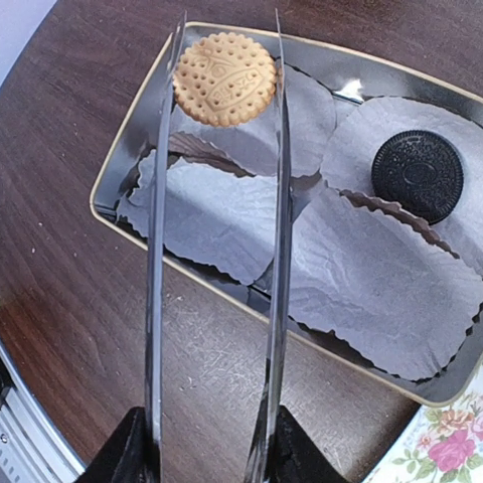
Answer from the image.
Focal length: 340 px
### To hold on to the tin box at <110, 161> for as long as possible while panning, which way should the camera go, left or right?
Left.

### To nest the black cookie at <418, 173> onto the orange-yellow cookie at <225, 78>, which horizontal direction must the black cookie at <418, 173> move as the camera sees it: left or right?
Left.

### Would the tin box at <110, 161> be cut away before the middle if you cropped the photo bit by bit from its right side?
No.

### Which way could the black cookie at <418, 173> slide in the image and risk hitting the orange-yellow cookie at <225, 78>, right or left?
Left.

